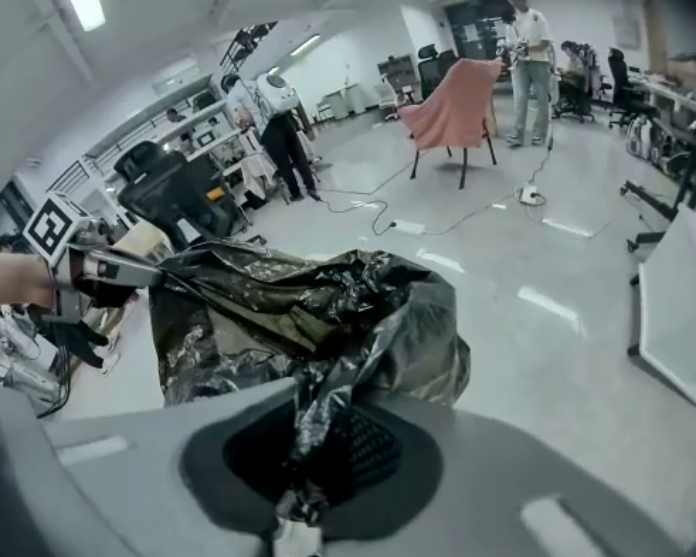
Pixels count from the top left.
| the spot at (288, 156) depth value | 1.945 meters |
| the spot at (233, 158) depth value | 2.986 meters |
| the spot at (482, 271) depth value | 0.986 meters |
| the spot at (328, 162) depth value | 3.144 meters |
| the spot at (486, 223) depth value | 1.196 meters |
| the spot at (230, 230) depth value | 1.347 meters |
